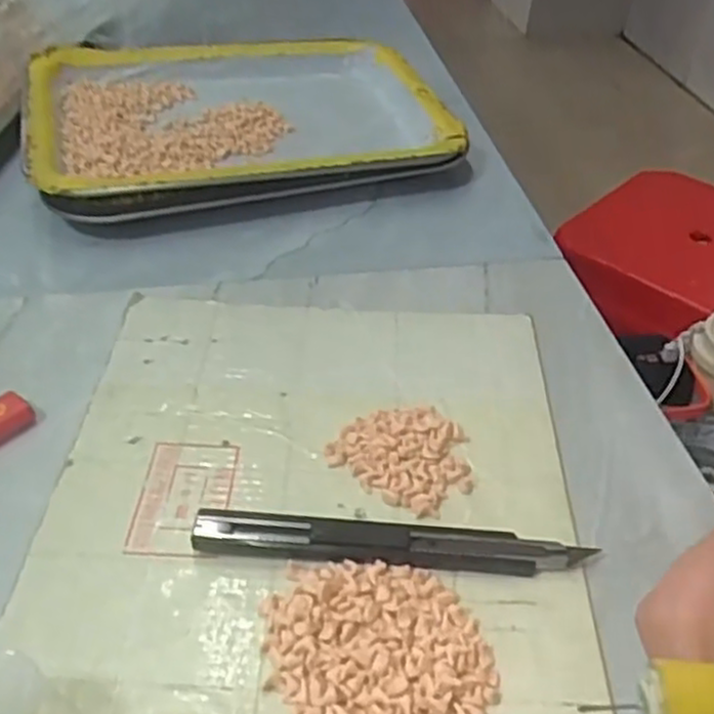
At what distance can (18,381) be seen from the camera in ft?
1.149

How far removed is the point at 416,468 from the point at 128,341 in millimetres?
155

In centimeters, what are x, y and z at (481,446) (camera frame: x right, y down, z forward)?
(5.2, 3.7, 32.3)

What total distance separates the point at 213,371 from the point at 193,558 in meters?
0.099

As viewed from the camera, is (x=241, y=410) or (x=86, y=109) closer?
(x=241, y=410)

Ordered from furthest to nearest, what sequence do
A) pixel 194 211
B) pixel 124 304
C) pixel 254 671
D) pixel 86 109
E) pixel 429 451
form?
pixel 86 109, pixel 194 211, pixel 124 304, pixel 429 451, pixel 254 671

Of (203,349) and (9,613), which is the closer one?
(9,613)

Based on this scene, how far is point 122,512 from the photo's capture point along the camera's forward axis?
29.3 cm

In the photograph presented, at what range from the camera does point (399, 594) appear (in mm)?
265

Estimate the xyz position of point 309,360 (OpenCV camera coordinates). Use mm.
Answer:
(-22, 1, 356)

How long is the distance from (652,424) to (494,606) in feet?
0.400

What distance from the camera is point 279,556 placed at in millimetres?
279

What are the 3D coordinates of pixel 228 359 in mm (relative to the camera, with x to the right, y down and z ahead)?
(-59, 1, 357)

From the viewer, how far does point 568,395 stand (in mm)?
347

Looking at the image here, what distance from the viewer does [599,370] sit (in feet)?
1.186

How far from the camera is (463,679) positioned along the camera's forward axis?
0.244m

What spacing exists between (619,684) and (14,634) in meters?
0.198

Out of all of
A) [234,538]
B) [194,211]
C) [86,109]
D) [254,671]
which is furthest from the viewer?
[86,109]

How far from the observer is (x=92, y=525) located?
11.31 inches

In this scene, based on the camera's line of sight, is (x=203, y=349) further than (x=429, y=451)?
Yes

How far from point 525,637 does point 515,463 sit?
0.078 m

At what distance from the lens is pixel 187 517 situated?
0.292m

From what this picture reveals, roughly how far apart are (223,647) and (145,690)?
1.06 inches
